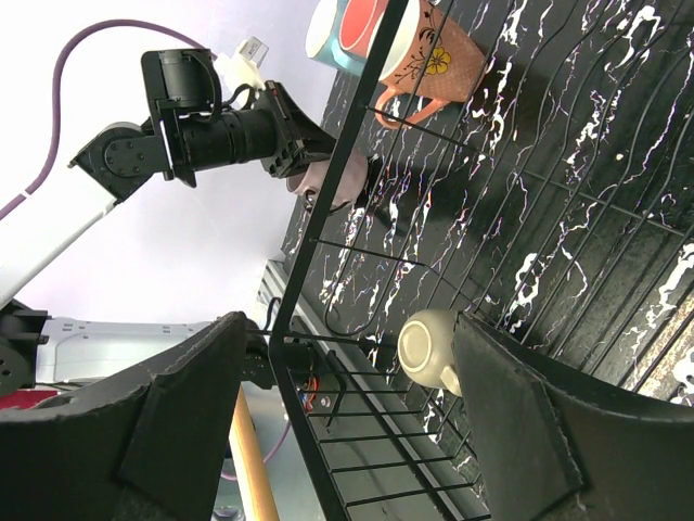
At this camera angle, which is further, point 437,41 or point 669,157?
point 437,41

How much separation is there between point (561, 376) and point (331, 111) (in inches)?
28.32

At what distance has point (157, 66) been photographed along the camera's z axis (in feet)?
1.298

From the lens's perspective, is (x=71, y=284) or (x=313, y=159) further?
(x=71, y=284)

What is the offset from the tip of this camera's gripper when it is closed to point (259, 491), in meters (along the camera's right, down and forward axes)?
(-0.056, 0.124, 0.119)

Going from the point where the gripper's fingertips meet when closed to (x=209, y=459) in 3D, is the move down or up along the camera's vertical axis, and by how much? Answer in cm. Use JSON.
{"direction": "down", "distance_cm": 3.1}

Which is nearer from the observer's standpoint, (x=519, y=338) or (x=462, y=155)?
(x=519, y=338)

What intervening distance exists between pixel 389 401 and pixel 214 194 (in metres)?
0.511

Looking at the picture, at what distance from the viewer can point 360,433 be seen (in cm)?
50.4

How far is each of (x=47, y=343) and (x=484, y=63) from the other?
1.759 ft

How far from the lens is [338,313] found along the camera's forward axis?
1.972 feet

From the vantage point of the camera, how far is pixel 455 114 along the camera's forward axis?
0.457m

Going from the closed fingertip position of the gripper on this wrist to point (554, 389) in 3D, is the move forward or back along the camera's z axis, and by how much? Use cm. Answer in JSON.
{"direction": "back", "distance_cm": 7.0}

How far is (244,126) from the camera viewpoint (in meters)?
0.461

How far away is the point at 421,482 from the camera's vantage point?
15.83 inches

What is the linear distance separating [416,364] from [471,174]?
20.4 cm

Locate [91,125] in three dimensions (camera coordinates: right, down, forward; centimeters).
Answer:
(-40.9, -22.0, 66.2)

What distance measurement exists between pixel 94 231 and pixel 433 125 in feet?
1.966

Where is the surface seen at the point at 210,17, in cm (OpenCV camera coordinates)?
(-22.3, -39.2, 66.8)

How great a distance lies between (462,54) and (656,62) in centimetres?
16.5

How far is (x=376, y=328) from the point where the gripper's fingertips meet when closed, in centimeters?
37.3

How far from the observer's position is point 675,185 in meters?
0.266

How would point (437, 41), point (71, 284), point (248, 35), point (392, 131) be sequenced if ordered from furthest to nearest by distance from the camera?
point (71, 284) > point (248, 35) > point (392, 131) > point (437, 41)

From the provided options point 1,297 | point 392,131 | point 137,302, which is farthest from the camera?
point 137,302

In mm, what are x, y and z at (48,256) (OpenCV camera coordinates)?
(-303, -8, 421)

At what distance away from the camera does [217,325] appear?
126 mm

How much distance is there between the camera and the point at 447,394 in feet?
1.320
